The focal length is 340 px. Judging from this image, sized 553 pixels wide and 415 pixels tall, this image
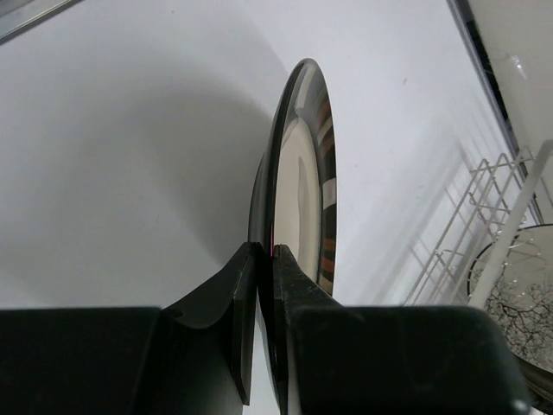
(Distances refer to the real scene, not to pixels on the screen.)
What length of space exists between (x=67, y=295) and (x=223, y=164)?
0.148 m

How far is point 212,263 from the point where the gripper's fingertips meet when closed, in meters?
0.139

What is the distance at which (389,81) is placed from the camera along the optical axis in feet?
1.304

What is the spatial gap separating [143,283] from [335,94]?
258 mm

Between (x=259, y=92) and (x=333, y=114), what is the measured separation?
88mm

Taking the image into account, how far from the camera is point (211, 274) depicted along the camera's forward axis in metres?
0.278

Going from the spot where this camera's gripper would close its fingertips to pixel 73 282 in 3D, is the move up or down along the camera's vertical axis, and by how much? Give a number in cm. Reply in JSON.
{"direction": "down", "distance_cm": 3.1}

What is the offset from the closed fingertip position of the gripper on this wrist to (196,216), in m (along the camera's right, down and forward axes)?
(-0.061, -0.013, 0.124)

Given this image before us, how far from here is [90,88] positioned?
23.3 centimetres

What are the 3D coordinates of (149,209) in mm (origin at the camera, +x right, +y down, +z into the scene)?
(-98, -2, 254)

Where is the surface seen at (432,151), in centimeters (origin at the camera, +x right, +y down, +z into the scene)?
(20.4, -8.1, 44.7)

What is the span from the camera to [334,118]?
352 millimetres

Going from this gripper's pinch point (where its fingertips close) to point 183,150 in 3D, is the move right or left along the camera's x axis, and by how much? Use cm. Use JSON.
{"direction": "left", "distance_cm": 7.0}

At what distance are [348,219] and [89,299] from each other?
0.252 meters

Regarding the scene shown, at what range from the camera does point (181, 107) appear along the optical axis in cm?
26.7

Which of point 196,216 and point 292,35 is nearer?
point 196,216

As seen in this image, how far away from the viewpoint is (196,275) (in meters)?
0.271

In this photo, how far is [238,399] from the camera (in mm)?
80

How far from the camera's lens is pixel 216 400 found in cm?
6.4

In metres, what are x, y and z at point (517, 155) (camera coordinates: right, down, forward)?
(0.418, -0.101, 0.587)

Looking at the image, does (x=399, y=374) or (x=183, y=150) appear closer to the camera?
(x=399, y=374)

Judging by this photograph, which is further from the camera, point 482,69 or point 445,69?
point 482,69

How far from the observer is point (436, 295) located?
0.456m

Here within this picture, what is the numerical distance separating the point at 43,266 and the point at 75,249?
0.069ft

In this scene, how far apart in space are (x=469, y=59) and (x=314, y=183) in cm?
39.7

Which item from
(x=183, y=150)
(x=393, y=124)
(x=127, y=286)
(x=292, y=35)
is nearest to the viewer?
(x=127, y=286)

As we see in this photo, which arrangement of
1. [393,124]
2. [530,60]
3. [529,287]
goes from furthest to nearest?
[530,60], [529,287], [393,124]
